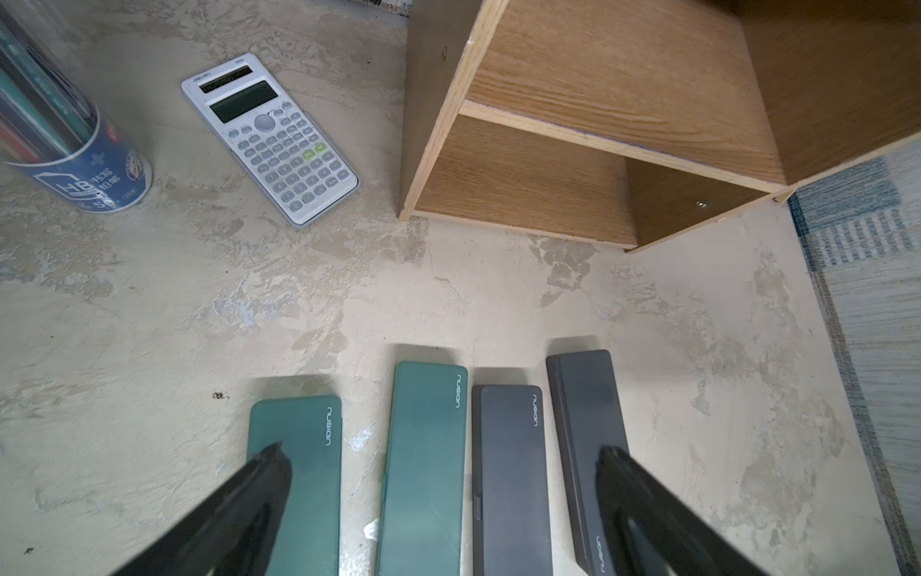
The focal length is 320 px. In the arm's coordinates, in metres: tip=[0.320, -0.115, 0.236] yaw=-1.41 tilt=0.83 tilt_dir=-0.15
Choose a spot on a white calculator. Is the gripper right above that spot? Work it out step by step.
White calculator: pixel (305, 176)
Where the gripper would land: (371, 414)
Error right in the picture ≈ -0.078 m
Error up in the picture ≈ 0.204 m
Picture right, in the arm's axes = (cos(yaw), sin(yaw)) = (cos(-1.41), sin(-1.41)) = (0.160, -0.987)
Picture up, in the arm's axes = (-sin(yaw), cos(yaw)) = (0.987, 0.160)
Move = error right · picture right + error up · picture up = -0.078 · (0.160, -0.987) + 0.204 · (0.987, 0.160) = (0.189, 0.110) m
Target = tip + move = (0.320, -0.115) + (0.189, 0.110) = (0.509, -0.005) m
Length of the move = √(0.189² + 0.110²) = 0.219 m
Lined up (within 0.02 m)? 0.219 ≥ 0.02, so no
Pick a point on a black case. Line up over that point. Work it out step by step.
Black case: pixel (510, 457)
Where the gripper would land: (371, 414)
Error right in the picture ≈ 0.125 m
Error up in the picture ≈ -0.035 m
Picture right, in the arm's axes = (cos(yaw), sin(yaw)) = (cos(-1.41), sin(-1.41)) = (0.160, -0.987)
Picture up, in the arm's axes = (-sin(yaw), cos(yaw)) = (0.987, 0.160)
Move = error right · picture right + error up · picture up = 0.125 · (0.160, -0.987) + (-0.035) · (0.987, 0.160) = (-0.015, -0.129) m
Target = tip + move = (0.320, -0.115) + (-0.015, -0.129) = (0.305, -0.244) m
Length of the move = √((-0.015)² + (-0.129)²) = 0.130 m
Lined up before moving (within 0.02 m)? 0.130 ≥ 0.02, so no
